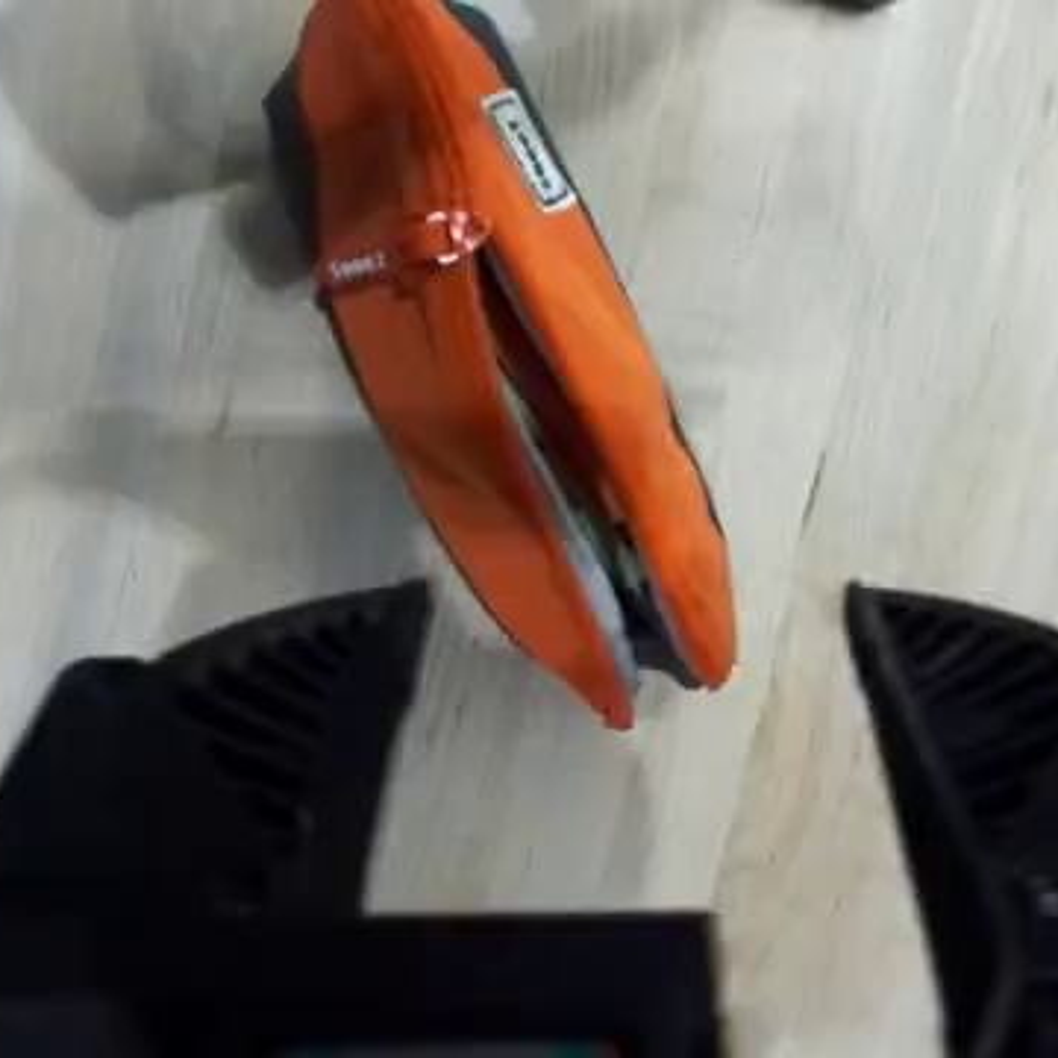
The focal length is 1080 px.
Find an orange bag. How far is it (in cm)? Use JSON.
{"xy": [486, 327], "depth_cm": 27.3}
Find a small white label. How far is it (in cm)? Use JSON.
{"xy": [518, 133], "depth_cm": 31.8}
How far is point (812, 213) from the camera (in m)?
0.394
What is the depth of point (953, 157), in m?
0.407
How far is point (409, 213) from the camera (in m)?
0.268
